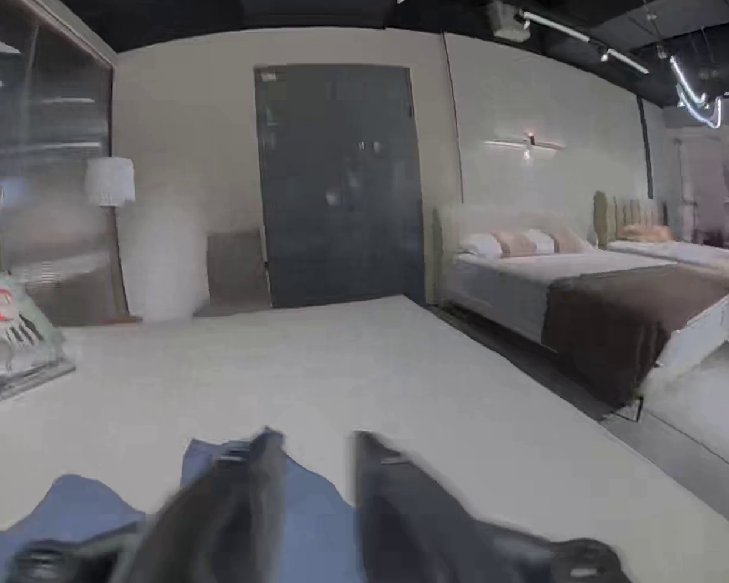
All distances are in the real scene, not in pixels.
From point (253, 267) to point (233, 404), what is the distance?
5.027ft

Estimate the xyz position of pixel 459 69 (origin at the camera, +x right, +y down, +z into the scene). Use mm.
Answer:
(1026, -2238, 2850)

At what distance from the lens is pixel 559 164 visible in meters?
3.319

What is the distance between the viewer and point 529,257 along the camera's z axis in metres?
2.602

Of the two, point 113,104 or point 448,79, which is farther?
point 448,79

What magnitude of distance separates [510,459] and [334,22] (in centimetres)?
342.9

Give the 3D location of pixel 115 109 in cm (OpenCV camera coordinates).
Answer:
(-222.5, -169.5, 217.4)

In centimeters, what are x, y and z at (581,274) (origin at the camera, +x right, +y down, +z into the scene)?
(133.8, -10.3, 179.3)

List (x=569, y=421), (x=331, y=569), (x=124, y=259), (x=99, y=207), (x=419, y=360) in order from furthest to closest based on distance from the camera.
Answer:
1. (x=124, y=259)
2. (x=99, y=207)
3. (x=419, y=360)
4. (x=569, y=421)
5. (x=331, y=569)

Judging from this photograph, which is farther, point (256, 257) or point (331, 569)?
point (256, 257)

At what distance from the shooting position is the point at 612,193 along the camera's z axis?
11.855ft

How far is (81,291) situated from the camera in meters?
1.804

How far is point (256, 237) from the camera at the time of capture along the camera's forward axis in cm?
205.6

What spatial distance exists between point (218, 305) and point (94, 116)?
210.3 cm

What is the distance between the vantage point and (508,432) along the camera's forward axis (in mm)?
504

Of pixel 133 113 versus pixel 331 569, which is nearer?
pixel 331 569

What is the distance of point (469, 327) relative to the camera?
2.601m

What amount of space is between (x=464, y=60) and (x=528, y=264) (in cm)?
226.2

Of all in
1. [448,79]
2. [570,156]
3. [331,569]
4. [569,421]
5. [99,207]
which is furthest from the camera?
[570,156]

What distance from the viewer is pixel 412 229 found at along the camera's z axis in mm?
3080

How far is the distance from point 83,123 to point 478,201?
3.635 m

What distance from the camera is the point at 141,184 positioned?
2382 millimetres

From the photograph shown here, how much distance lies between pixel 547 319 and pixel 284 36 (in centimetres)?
310.3
